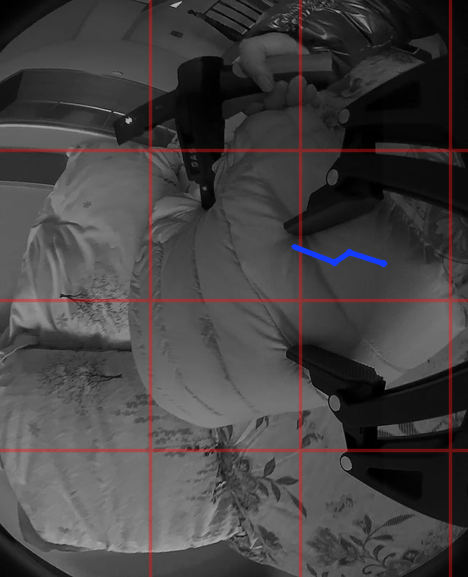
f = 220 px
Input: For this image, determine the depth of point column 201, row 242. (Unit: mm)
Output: 154 mm.
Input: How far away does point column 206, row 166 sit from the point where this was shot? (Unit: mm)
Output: 162 mm.
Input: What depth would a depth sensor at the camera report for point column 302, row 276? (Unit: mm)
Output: 107 mm.
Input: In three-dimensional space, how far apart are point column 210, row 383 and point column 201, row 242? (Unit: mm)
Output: 99 mm.
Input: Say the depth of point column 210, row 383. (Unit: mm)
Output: 143 mm.
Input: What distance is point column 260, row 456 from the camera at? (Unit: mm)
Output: 221 mm.
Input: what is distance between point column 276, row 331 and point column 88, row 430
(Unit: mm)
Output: 280 mm.
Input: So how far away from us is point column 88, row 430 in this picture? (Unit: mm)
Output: 197 mm.
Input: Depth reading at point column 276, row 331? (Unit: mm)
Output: 117 mm.
